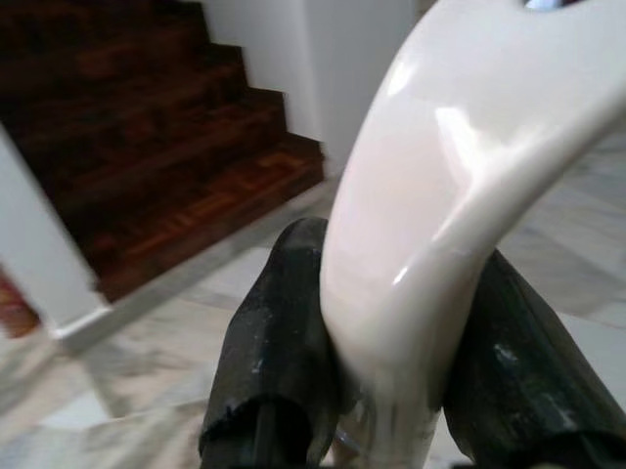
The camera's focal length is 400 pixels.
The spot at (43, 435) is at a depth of 909 mm.
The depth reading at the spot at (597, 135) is 58 mm.
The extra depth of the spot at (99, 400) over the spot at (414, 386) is 895 mm.
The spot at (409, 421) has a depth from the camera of 66 mm.
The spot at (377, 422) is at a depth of 66 mm.
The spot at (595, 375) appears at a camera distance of 63 mm.
